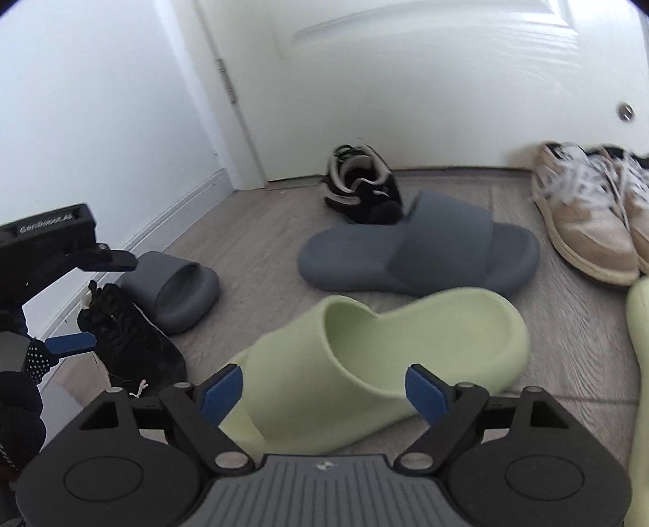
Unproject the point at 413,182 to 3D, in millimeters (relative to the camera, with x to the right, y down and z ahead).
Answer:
(155, -145, 528)

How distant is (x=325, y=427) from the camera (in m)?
0.192

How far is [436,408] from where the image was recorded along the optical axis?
0.093 meters

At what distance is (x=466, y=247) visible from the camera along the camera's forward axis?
0.266 meters

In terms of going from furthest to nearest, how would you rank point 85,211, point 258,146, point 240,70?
point 258,146
point 240,70
point 85,211

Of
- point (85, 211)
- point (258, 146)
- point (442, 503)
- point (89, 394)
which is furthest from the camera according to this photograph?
point (258, 146)

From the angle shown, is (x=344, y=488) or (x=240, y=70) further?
(x=240, y=70)

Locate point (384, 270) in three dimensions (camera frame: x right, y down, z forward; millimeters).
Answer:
(59, 7, 304)

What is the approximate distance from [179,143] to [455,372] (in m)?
0.691

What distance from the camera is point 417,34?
384 mm

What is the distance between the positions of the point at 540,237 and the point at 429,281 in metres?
0.184

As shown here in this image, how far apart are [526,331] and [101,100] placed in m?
0.746

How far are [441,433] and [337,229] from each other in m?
0.342

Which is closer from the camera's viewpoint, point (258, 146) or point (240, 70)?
point (240, 70)

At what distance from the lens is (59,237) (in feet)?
0.482

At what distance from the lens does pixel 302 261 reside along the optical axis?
365mm

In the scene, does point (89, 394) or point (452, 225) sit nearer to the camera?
point (452, 225)

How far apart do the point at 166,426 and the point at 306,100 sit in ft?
1.935

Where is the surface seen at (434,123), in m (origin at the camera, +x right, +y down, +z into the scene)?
(0.184, -0.240, 0.473)

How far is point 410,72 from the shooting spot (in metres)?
0.433

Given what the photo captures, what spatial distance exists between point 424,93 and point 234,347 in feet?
1.547

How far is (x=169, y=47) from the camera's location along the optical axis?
546mm

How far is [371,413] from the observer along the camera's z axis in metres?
0.194
